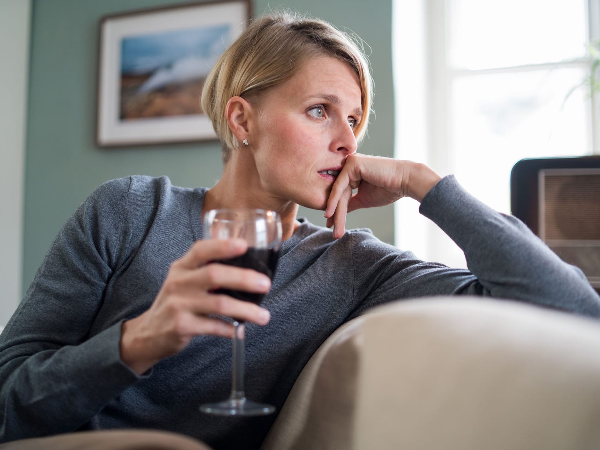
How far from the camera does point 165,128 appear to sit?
2601mm

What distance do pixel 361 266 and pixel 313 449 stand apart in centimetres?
50

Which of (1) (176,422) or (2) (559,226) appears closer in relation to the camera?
(1) (176,422)

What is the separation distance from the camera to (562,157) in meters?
1.23

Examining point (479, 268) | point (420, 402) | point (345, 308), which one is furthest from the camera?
point (345, 308)

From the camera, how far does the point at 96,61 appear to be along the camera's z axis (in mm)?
2760

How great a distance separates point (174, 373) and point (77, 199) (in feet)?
6.27

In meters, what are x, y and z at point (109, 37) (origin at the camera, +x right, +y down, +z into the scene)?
(-0.91, -0.90, 2.71)

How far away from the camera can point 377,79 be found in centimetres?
233

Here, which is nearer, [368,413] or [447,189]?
[368,413]

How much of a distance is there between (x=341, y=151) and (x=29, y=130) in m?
2.18

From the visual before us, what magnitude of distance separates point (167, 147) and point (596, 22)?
2.01 metres

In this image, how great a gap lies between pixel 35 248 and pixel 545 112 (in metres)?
2.49

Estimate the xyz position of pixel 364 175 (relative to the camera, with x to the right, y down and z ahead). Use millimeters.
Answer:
(137, -105, 1207)

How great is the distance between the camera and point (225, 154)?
4.63 feet

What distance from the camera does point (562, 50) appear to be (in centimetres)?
259

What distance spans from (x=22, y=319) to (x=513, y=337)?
0.79 meters

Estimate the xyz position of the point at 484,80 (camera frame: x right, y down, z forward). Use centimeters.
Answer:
(88, -69, 271)

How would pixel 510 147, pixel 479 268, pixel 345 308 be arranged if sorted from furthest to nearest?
pixel 510 147
pixel 345 308
pixel 479 268

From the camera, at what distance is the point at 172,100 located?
262 centimetres

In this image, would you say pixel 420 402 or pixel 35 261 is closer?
pixel 420 402

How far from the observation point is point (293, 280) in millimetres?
1158

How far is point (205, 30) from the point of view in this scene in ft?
8.43
